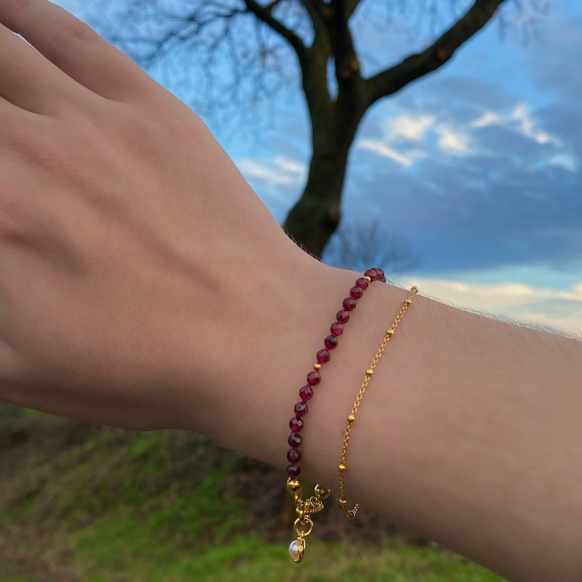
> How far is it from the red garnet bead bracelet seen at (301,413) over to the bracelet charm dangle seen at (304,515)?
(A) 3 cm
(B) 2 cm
(A) 3 cm
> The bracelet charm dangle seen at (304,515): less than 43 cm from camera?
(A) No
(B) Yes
(B) Yes
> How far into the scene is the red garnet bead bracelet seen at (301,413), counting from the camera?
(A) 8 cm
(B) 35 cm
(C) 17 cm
(C) 17 cm
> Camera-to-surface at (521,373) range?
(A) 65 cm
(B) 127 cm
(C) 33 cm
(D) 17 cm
(D) 17 cm
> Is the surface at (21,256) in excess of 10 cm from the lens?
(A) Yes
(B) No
(A) Yes
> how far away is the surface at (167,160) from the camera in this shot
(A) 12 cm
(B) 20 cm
(B) 20 cm
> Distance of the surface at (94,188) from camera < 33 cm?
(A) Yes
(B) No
(A) Yes
